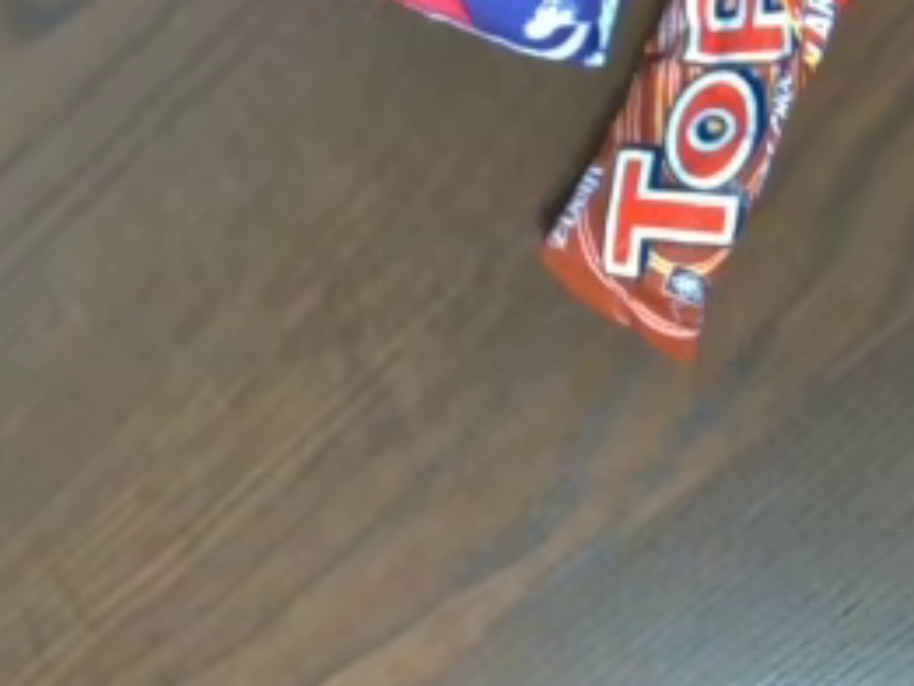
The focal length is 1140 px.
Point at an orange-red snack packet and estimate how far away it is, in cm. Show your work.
Location: (642, 236)
Opposite edges: (667, 7), (806, 74)
Size in the image = √((806 − 667)² + (74 − 7)²) = 154 px
Actual size ≈ 4.0 cm
Depth = focal length × actual size / size in the image = 1140 × 4.0 / 154 = 29.6 cm
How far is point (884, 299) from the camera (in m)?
0.302
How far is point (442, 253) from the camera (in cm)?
34.0
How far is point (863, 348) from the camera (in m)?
0.305
